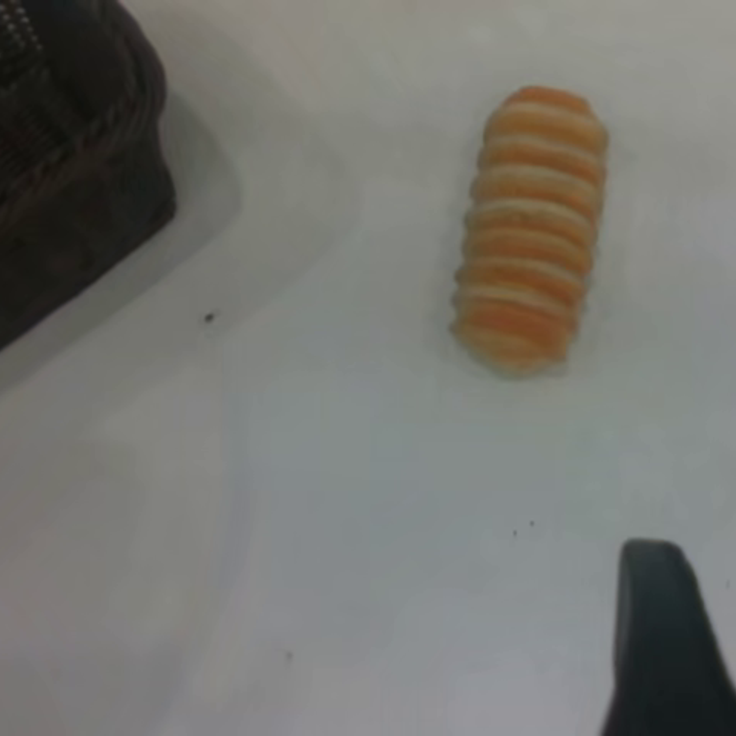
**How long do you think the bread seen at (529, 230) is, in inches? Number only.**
5.7

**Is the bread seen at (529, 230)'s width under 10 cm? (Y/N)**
Y

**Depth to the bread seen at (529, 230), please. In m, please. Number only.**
0.424

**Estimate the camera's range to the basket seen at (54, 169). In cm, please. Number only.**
39.9

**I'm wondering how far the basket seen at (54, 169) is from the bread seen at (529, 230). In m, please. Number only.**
0.206

